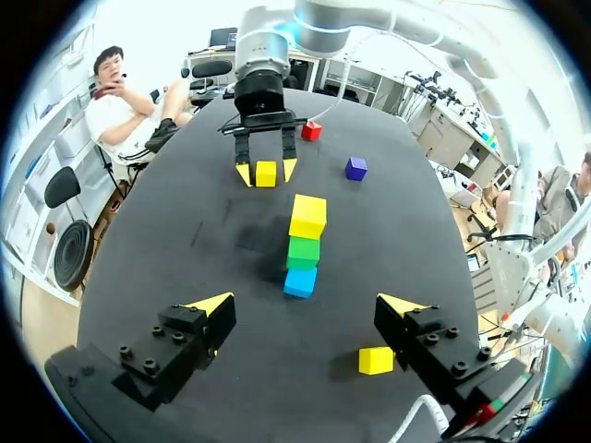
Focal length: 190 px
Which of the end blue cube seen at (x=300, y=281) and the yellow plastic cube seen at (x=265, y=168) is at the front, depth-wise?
end blue cube
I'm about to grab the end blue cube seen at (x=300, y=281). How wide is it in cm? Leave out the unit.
3.0
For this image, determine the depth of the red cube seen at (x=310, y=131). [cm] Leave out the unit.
37.9
